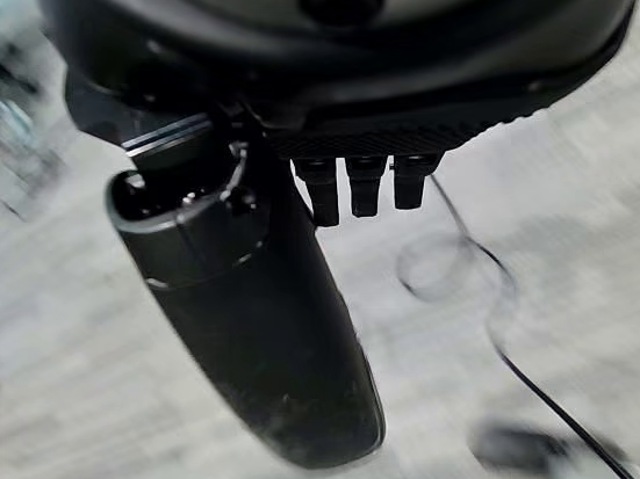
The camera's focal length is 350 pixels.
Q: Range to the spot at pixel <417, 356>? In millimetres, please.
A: Maybe 630 mm.
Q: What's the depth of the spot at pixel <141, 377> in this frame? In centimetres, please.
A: The camera is 86.8 cm from the spot at pixel <141, 377>.
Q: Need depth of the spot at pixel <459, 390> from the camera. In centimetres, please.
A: It's roughly 59.4 cm from the lens.
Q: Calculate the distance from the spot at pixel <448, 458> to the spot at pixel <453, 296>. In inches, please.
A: About 10.7 in, straight-line.
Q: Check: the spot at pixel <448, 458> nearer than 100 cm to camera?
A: Yes.
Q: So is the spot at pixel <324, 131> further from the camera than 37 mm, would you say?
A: Yes.
